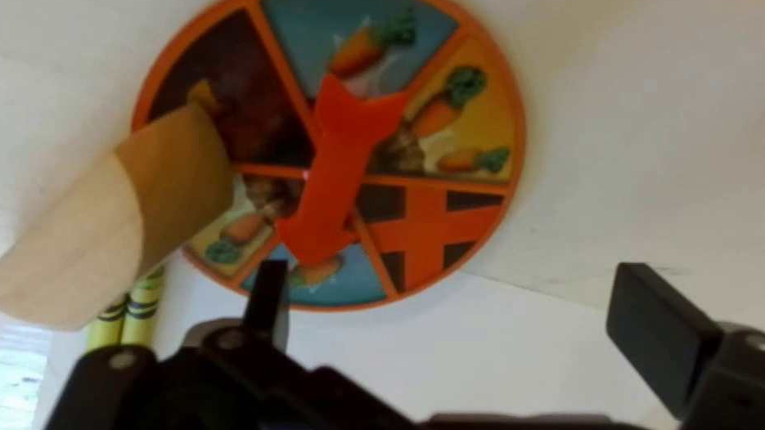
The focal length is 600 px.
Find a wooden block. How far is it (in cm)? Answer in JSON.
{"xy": [153, 190], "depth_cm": 12.7}
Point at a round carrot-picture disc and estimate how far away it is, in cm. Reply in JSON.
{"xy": [357, 25], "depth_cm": 13.0}
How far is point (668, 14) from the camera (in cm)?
13.6
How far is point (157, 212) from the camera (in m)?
0.129
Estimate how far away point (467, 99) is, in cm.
14.4
